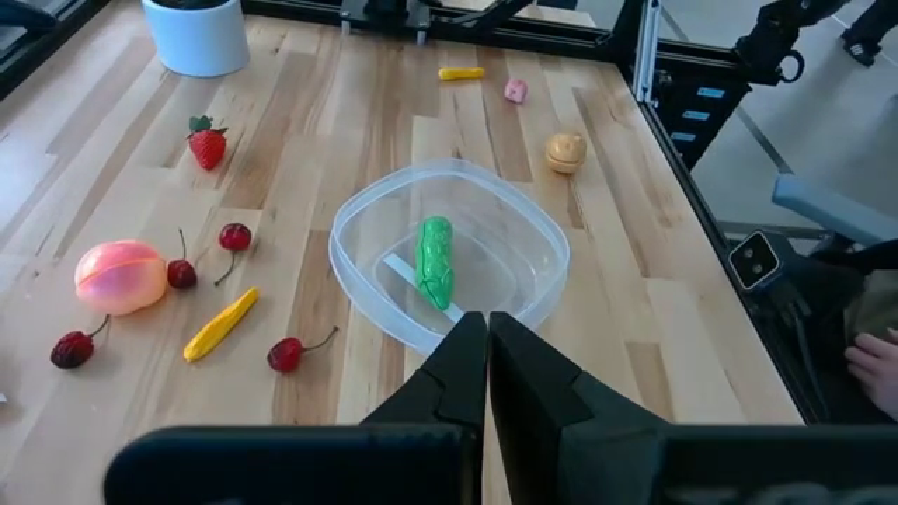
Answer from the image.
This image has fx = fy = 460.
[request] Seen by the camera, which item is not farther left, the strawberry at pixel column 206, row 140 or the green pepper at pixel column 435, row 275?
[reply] The green pepper
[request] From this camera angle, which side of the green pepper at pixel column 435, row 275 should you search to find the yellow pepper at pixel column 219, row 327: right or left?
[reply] Left
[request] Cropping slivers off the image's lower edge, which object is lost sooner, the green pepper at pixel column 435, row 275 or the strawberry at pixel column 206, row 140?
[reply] The green pepper
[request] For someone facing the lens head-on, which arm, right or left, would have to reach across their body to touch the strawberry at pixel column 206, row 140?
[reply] Left
